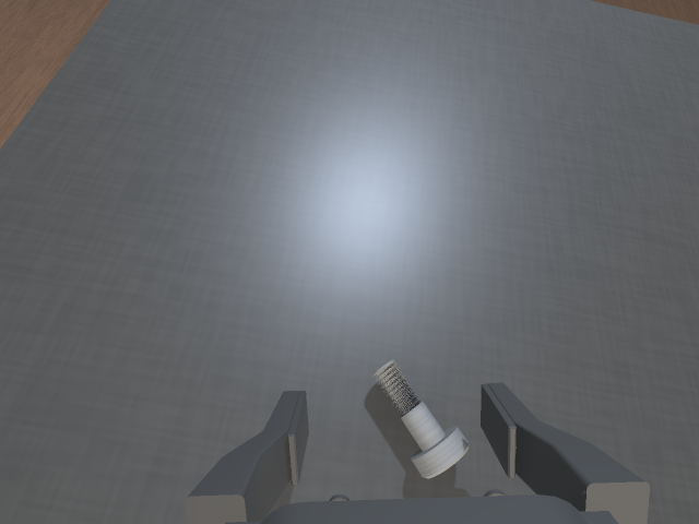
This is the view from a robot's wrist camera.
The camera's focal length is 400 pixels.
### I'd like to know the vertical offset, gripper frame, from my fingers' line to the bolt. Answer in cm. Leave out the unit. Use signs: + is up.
-1.2

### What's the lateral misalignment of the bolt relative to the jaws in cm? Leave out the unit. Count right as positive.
1.3

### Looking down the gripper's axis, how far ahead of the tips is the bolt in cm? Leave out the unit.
0.7

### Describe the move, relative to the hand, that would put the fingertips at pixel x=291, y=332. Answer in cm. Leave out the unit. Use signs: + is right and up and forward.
-4.4, 1.5, 3.9

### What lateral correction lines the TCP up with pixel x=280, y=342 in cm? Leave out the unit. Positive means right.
-4.9

